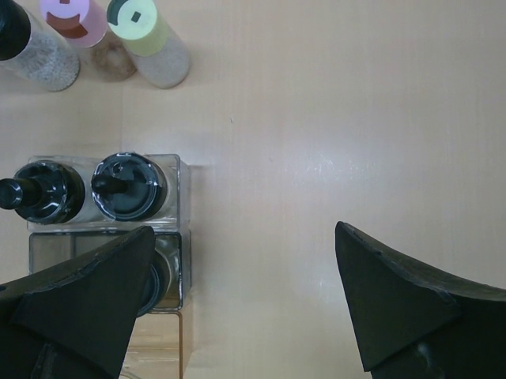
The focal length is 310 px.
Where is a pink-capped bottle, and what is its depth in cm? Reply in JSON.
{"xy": [80, 20], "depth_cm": 28.2}
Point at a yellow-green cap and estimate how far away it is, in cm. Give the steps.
Pixel: (136, 20)
Opposite edges: (111, 28), (168, 28)
Apparent size = 168 − 111 = 57 px
Actual size ≈ 5.1 cm
Depth = focal length × actual size / apparent size = 310 × 5.1 / 57 = 27.7 cm
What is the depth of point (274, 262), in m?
0.379
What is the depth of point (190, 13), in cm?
39.0
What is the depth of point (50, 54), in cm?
33.5
